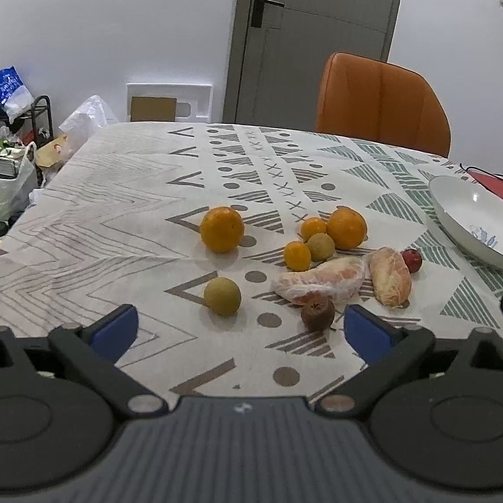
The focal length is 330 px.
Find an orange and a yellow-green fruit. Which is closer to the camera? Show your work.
Orange: pixel (222, 224), depth ≈ 28.0 cm
Yellow-green fruit: pixel (222, 294), depth ≈ 23.1 cm
Depths: 23.1 < 28.0
Answer: yellow-green fruit
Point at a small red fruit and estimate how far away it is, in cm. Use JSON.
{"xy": [411, 256], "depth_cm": 29.7}
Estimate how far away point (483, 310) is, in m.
0.264
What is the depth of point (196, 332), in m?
0.220
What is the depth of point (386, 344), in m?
0.100
